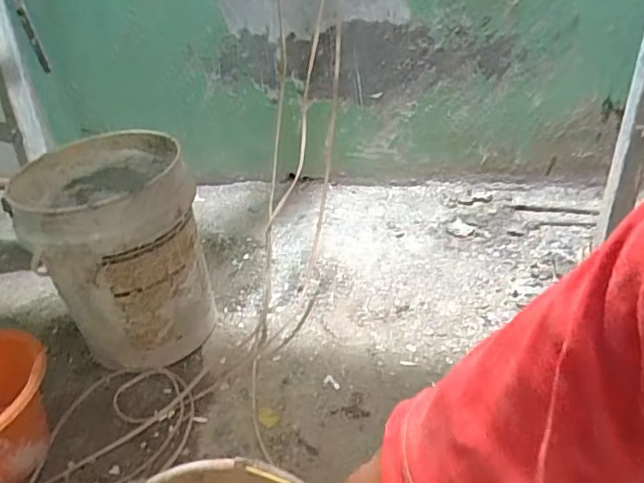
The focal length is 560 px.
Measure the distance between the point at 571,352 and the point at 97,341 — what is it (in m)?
0.967

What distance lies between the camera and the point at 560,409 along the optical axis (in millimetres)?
206

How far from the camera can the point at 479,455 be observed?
228 millimetres

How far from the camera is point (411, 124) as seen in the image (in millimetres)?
1417

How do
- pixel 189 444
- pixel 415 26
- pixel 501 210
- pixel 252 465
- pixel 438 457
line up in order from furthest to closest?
pixel 501 210
pixel 415 26
pixel 189 444
pixel 252 465
pixel 438 457

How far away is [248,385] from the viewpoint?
100.4cm

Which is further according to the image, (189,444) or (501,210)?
(501,210)

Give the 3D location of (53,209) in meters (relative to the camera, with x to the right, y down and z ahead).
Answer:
(-0.403, -0.048, 0.830)

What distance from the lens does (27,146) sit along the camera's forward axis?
1292mm

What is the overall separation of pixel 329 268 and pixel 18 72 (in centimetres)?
83.7

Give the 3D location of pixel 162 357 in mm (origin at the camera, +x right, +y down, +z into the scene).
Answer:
(-298, 216, 1037)

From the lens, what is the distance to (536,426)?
0.715 ft

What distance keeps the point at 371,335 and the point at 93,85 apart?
1.080 meters

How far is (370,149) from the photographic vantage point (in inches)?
59.11

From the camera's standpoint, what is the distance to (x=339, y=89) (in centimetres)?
138.8

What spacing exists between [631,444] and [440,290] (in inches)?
39.42

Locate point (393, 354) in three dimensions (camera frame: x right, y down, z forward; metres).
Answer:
(0.132, 0.211, 1.049)

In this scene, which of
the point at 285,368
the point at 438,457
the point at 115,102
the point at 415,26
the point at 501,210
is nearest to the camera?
the point at 438,457

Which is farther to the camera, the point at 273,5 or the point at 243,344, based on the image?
the point at 273,5

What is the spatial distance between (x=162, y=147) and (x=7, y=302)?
0.587 m

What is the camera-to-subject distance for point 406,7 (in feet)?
3.994

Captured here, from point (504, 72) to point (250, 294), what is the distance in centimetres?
75.7

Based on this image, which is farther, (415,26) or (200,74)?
(200,74)
